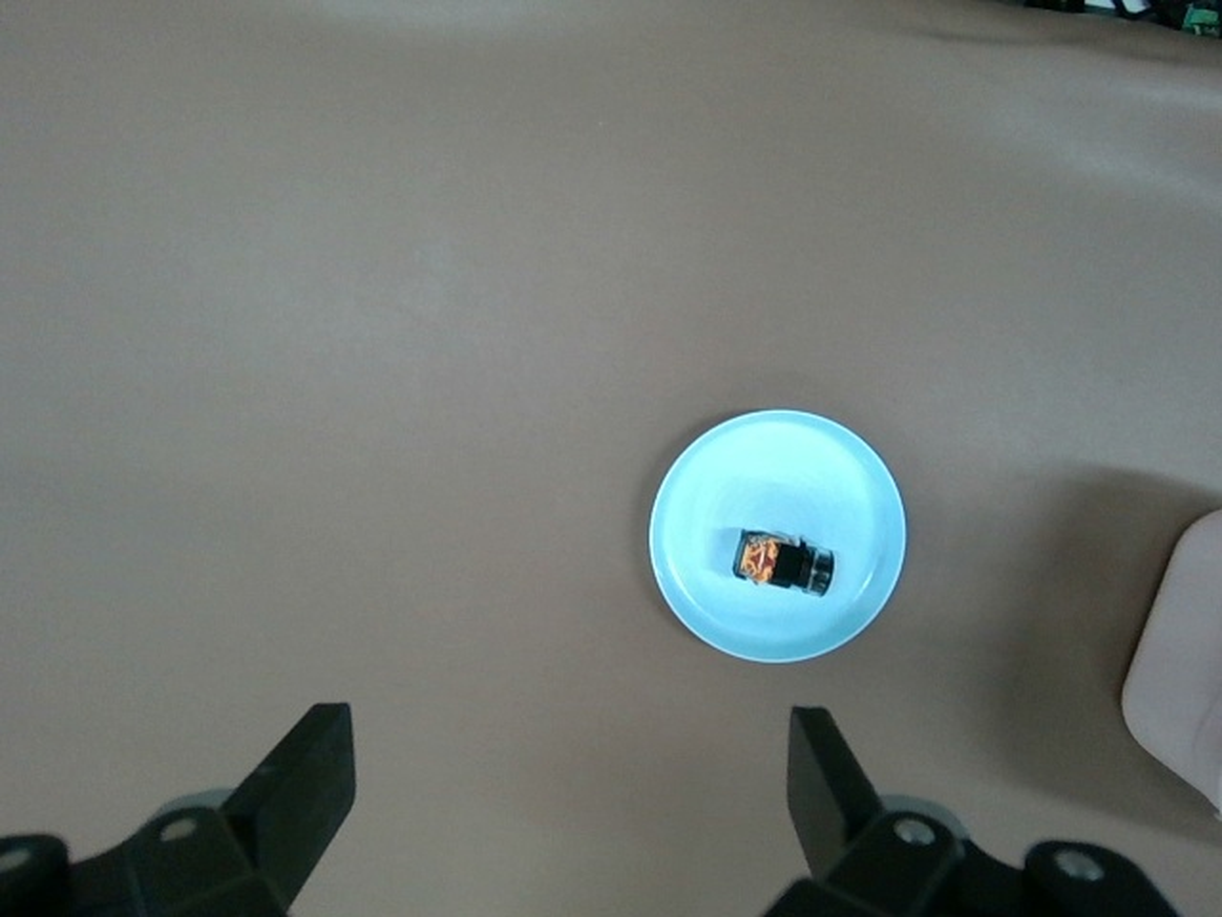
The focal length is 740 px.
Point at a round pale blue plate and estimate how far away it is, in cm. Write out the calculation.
Location: (787, 472)
Edge pixels: (650, 536), (904, 536)
Size in the image = 904 - 650 = 254 px
Real size ≈ 18.5 cm
Depth = focal length * real size / size in the image = 740 * 18.5 / 254 = 53.9 cm
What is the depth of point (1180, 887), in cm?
56.8
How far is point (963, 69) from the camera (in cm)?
52.4
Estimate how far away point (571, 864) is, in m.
0.578
